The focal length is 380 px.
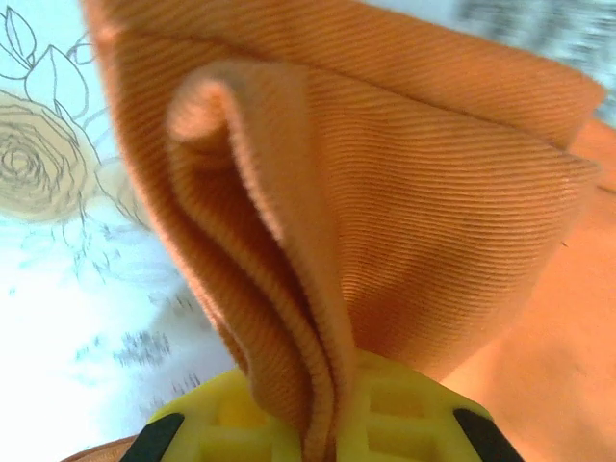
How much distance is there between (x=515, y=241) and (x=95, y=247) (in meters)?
0.126

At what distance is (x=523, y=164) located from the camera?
3.49 inches

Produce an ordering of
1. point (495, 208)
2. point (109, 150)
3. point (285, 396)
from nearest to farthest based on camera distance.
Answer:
point (285, 396), point (495, 208), point (109, 150)

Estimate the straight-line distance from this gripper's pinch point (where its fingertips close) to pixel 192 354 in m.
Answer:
0.076

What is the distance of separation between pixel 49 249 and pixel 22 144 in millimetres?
35

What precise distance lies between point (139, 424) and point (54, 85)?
0.460ft

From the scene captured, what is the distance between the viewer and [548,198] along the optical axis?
3.54 inches

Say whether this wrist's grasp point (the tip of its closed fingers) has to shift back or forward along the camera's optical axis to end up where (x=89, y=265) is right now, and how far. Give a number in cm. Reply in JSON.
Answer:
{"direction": "forward", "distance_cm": 3.2}

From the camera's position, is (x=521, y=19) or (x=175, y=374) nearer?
(x=521, y=19)

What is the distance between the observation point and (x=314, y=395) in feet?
0.210

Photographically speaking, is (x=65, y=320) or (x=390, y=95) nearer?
(x=390, y=95)

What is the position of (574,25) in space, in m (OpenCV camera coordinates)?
(0.078, -0.061, 0.110)

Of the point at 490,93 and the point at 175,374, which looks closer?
the point at 490,93

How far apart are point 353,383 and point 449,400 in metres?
0.017

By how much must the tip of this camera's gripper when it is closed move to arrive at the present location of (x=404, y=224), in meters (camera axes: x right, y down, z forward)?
(0.023, -0.036, 0.005)

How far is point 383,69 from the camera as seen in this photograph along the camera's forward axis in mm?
93

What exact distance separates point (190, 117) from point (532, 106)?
0.092m

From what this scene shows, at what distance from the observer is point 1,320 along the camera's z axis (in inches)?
5.18

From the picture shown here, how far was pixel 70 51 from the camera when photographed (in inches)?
3.84

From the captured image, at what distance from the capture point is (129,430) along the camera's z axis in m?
0.165

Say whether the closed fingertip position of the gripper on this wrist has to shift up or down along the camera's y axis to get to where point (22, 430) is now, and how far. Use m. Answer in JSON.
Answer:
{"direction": "down", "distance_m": 0.050}

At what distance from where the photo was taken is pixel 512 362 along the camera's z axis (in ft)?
0.513

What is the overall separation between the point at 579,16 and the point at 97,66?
0.137 metres

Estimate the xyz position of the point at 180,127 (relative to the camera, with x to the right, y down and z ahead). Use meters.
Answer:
(-0.022, -0.017, 0.062)

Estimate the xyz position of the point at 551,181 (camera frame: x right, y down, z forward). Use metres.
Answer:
(0.058, -0.012, 0.089)

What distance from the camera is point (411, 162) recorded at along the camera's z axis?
93 mm

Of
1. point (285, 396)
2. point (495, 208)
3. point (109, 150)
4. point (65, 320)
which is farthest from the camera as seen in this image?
point (65, 320)
